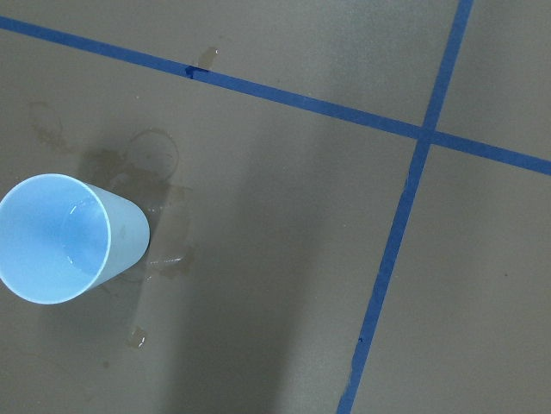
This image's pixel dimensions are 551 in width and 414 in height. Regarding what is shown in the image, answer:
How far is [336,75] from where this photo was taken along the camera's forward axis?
30.2 cm

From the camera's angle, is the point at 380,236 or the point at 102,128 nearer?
the point at 380,236

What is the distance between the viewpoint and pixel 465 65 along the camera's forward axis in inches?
11.53

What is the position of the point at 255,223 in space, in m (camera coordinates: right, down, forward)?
(-0.016, 0.014, 0.305)

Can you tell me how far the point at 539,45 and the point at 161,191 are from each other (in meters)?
0.303

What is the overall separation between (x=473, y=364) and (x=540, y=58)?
0.228m

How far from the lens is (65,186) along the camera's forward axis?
254 millimetres

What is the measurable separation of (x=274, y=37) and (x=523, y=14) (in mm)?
184

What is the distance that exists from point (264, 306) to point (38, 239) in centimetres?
16.6

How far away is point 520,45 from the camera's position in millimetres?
289

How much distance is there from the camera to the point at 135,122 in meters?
0.316

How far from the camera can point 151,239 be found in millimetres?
312

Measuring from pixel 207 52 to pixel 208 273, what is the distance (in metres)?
0.173

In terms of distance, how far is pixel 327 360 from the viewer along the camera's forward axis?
0.978 feet

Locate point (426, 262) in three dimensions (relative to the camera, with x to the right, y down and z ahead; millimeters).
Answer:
(111, 42, 293)

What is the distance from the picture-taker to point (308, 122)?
0.303 metres

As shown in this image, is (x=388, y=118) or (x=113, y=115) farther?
(x=113, y=115)

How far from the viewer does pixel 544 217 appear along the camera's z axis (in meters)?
0.286

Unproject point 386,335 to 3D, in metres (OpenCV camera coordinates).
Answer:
(0.082, 0.097, 0.295)

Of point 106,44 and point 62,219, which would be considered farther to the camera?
point 106,44

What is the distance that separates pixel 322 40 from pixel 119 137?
176mm
